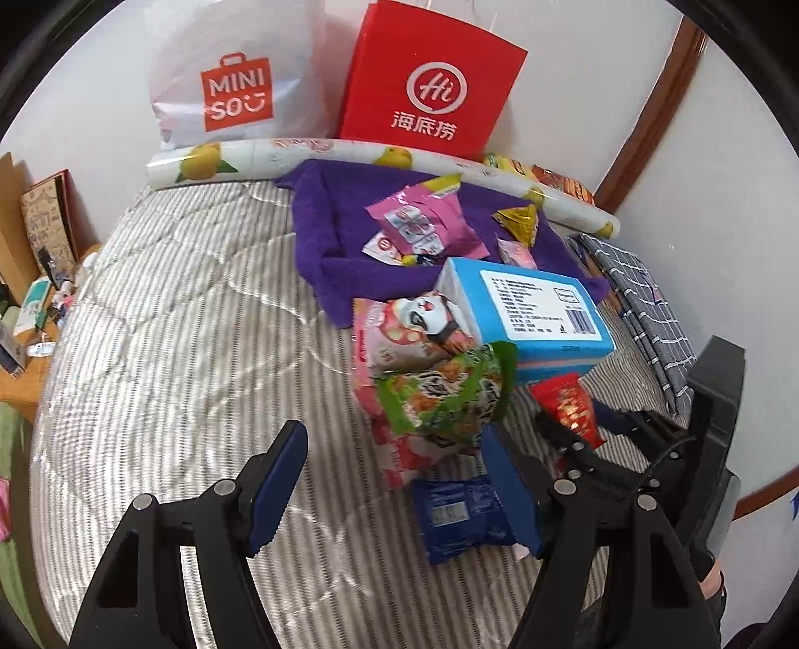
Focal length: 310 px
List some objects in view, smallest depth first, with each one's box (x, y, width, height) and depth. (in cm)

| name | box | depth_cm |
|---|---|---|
| green snack bag | [375, 341, 142, 106] | 14.5 |
| blue snack packet | [411, 475, 105, 90] | 15.7 |
| pink panda snack bag | [354, 292, 122, 84] | 18.7 |
| blue cardboard box | [435, 258, 180, 125] | 21.1 |
| pink snack bag | [366, 175, 123, 84] | 25.3 |
| purple towel | [277, 160, 332, 168] | 26.9 |
| white patterned roll | [147, 138, 473, 101] | 29.3 |
| pink snack bag | [497, 238, 41, 31] | 32.0 |
| gold snack packet | [493, 203, 46, 45] | 35.3 |

